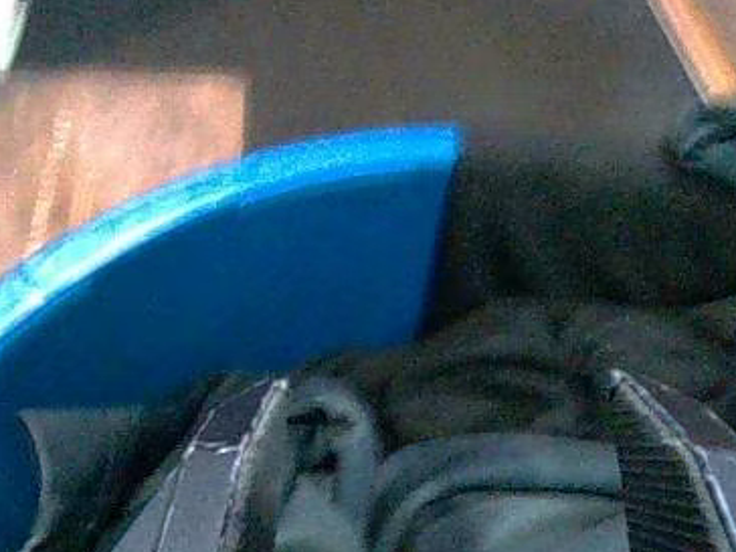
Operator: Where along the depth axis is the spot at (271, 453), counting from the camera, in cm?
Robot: 9.5 centimetres
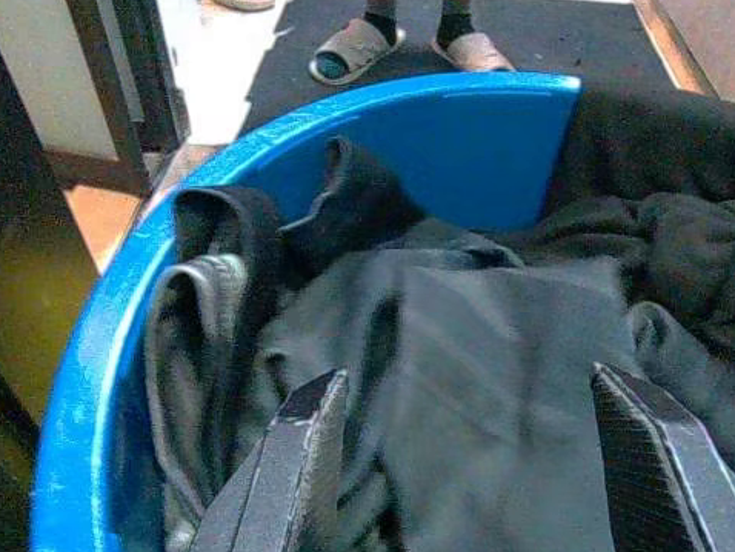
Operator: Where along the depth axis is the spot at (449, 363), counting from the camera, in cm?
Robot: 17.0 centimetres
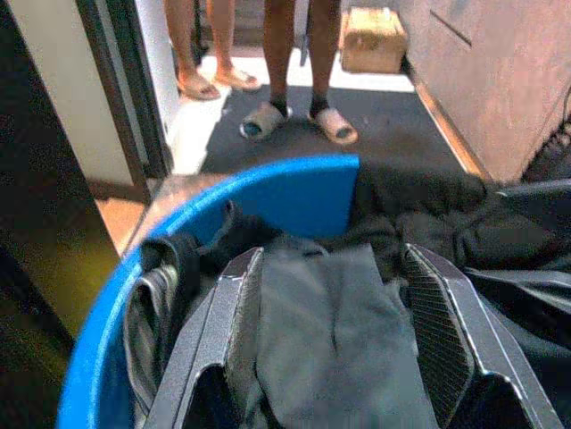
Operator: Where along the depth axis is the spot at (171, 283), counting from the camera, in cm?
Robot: 17.9 centimetres
